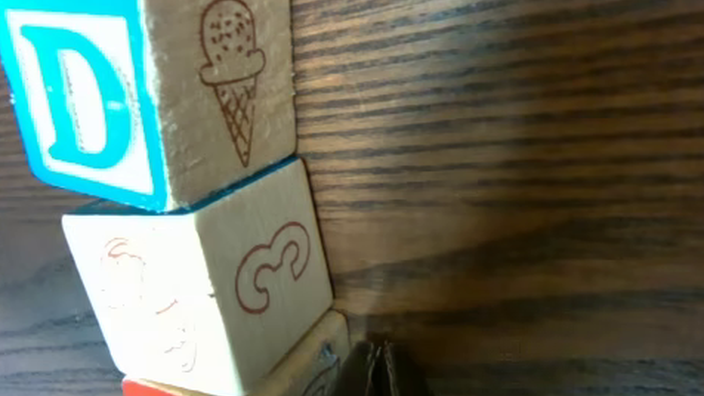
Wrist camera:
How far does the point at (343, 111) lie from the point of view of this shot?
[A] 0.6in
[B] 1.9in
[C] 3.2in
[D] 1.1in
[C]
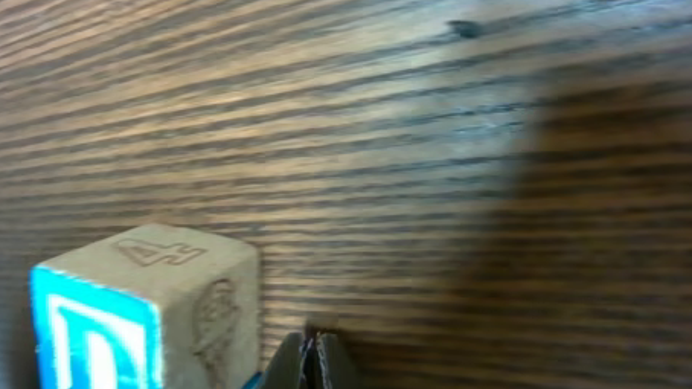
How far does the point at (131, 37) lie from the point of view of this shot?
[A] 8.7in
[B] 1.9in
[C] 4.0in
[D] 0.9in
[C]
